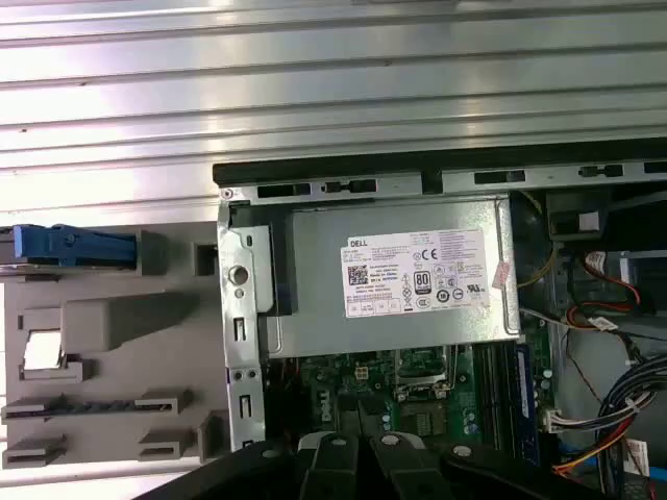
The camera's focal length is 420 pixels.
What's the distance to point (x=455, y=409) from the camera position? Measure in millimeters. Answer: 356 millimeters
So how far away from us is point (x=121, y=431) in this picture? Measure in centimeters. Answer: 36.1 centimeters
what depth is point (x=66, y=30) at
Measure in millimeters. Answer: 383 millimeters
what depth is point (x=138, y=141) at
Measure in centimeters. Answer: 38.0 centimeters
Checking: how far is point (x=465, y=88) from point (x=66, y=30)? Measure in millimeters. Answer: 379 millimeters
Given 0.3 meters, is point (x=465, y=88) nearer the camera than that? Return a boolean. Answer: false
